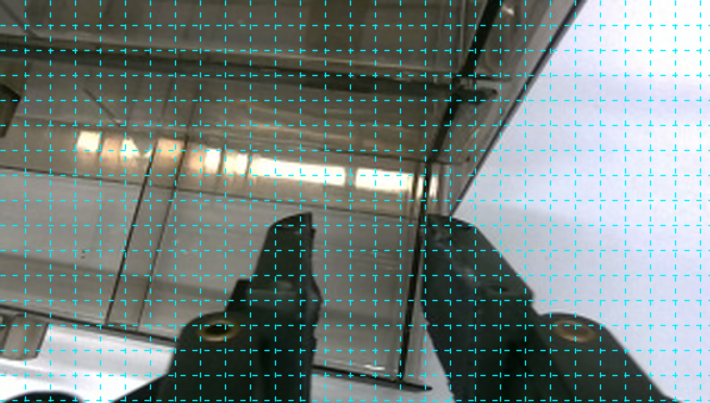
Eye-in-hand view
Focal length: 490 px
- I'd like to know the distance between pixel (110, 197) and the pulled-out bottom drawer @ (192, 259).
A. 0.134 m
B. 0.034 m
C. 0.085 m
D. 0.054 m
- B.
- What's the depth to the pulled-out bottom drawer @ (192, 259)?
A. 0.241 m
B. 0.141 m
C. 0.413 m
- B.
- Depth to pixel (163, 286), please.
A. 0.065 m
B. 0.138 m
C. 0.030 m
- B.
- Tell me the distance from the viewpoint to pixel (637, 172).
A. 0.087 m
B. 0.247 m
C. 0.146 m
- C.
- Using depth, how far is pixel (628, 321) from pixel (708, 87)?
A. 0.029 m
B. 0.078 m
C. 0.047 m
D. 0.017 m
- B.
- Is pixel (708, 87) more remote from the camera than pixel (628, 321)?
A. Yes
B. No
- A.
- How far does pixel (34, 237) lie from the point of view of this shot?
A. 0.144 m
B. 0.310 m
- A.
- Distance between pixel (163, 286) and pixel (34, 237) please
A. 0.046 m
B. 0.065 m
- A.
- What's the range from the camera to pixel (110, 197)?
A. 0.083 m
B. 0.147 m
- B.
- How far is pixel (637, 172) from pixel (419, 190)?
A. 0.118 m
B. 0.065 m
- B.
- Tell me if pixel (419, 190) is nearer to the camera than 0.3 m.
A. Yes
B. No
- A.
